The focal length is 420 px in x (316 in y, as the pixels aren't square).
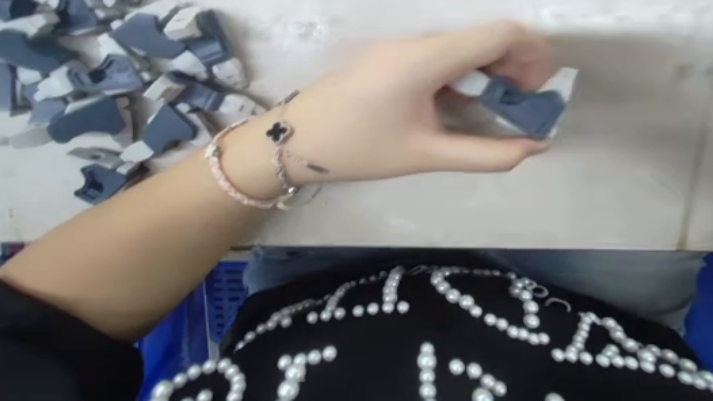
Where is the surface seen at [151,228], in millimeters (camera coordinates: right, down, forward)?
(-90, 14, 211)

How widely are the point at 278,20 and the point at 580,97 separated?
176 millimetres

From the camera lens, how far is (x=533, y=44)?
0.492 ft

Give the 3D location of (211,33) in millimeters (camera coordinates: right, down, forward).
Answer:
(-77, -110, 201)

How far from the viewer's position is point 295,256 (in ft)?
1.319

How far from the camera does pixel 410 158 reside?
17.7 cm

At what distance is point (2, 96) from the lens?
0.236m

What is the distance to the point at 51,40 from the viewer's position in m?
0.230

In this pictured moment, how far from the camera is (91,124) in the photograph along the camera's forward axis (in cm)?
23.4

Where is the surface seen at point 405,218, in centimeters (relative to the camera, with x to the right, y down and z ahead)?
(3.0, 1.2, 27.4)

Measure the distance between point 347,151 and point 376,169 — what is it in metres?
0.015

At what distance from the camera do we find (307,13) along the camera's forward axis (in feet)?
0.670

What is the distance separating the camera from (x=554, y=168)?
24.5 cm

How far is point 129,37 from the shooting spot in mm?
209
